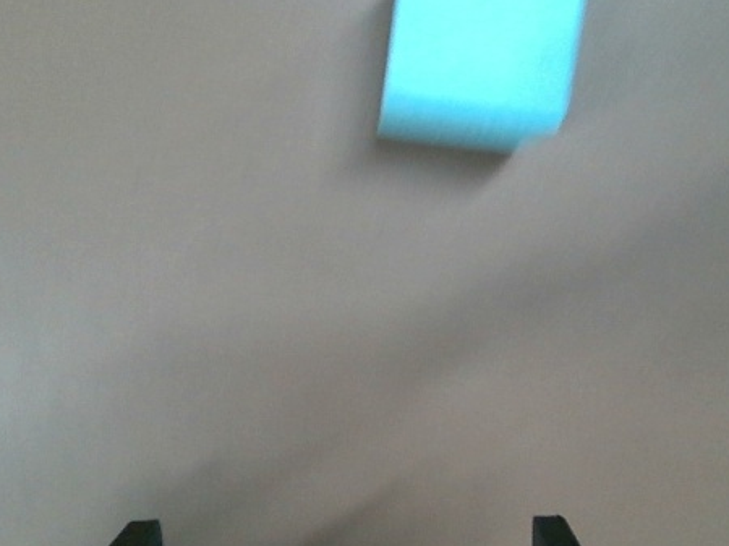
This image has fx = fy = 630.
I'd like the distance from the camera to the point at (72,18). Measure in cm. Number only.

25.5

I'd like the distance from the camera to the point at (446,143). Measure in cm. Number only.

25.8

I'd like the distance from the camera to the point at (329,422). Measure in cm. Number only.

26.8

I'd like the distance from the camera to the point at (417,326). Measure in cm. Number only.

26.5

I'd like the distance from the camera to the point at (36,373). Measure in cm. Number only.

26.6

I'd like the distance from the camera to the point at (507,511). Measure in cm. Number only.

27.1

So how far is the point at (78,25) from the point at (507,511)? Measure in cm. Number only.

27.0

